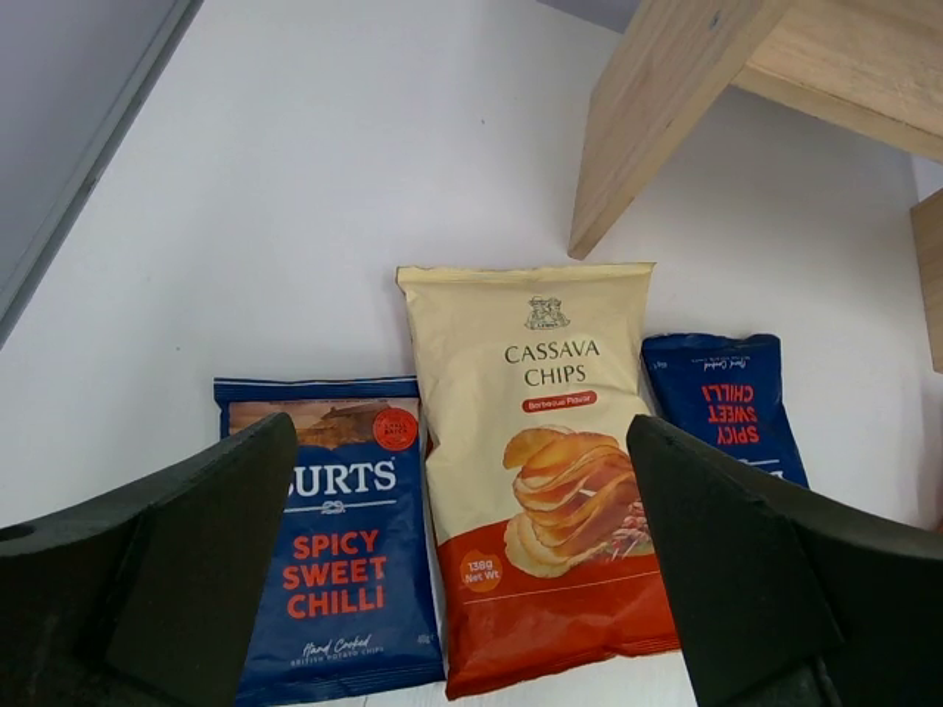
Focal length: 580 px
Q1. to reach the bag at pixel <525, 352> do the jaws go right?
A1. Yes.

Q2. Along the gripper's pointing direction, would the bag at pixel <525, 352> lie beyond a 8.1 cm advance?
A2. Yes.

